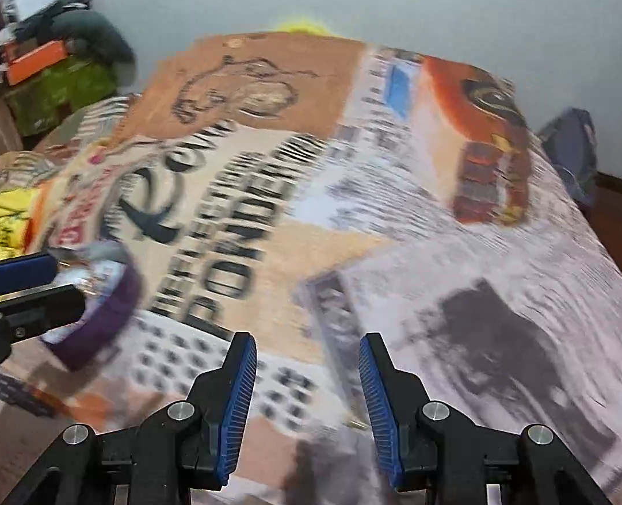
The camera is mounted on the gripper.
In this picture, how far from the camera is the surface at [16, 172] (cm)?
approximately 71.8 cm
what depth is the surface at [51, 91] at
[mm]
approximately 1124 mm
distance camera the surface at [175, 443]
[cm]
approximately 6.4 cm
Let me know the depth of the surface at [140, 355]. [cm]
approximately 21.8 cm
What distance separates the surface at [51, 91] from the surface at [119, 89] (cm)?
approximately 50.1 cm
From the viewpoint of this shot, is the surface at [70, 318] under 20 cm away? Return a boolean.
true
